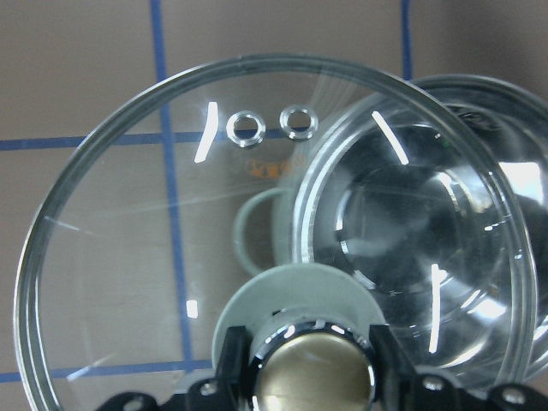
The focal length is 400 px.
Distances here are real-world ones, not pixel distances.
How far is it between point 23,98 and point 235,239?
0.247 m

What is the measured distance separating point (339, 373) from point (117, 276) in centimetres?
32.7

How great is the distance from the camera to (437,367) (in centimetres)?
25.0

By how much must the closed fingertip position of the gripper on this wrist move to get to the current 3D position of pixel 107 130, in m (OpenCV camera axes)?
(-0.093, -0.094, 0.028)

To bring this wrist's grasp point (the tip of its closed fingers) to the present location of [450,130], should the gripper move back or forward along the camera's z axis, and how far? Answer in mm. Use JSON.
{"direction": "forward", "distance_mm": 50}

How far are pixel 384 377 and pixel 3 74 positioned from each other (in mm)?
429

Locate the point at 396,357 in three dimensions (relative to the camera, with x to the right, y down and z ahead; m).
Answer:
(0.039, 0.050, 0.129)

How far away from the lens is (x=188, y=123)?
0.393 m

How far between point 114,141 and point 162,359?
0.297 m

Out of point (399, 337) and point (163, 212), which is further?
point (163, 212)

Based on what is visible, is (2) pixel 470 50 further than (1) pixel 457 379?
Yes

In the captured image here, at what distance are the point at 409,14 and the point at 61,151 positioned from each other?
369 mm

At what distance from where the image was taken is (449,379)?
112 mm

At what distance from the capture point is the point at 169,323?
41.1cm

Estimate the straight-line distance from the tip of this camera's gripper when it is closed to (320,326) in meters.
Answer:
0.030

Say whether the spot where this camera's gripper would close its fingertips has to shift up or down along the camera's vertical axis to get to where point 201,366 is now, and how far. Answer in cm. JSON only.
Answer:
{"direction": "down", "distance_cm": 11.2}

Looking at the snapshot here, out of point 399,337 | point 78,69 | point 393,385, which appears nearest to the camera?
point 393,385

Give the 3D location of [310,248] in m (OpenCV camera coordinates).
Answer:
(0.024, 0.033, 0.294)

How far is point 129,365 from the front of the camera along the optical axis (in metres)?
0.414

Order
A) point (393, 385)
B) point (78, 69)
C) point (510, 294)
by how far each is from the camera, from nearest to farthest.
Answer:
point (393, 385)
point (510, 294)
point (78, 69)

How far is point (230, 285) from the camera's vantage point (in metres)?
0.411

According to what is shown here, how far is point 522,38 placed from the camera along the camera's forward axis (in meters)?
0.399

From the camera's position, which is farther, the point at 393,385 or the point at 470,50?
the point at 470,50

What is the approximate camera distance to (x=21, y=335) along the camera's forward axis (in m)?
0.188

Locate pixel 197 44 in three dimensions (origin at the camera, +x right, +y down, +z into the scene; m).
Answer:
(-0.078, -0.156, 0.386)

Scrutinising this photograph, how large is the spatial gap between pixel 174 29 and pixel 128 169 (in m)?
0.143

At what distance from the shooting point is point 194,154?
1.299 feet
